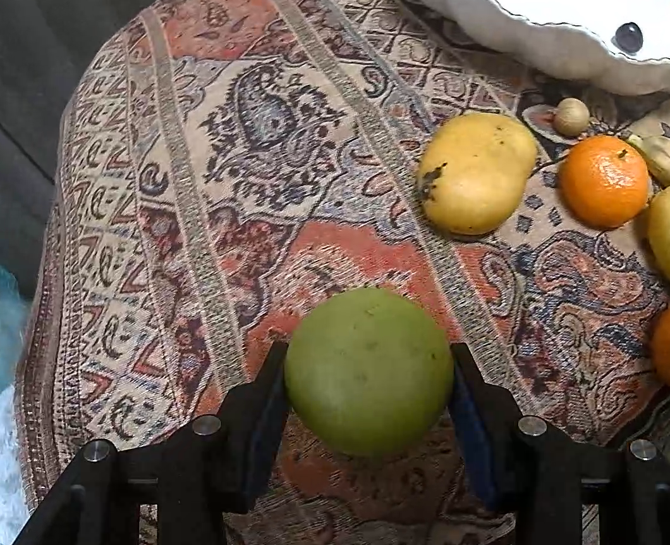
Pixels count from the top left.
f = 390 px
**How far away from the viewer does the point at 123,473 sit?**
0.068m

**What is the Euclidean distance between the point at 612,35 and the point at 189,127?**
0.341m

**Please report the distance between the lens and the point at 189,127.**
0.207m

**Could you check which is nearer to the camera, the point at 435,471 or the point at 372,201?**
the point at 435,471

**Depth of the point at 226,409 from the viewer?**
0.087m

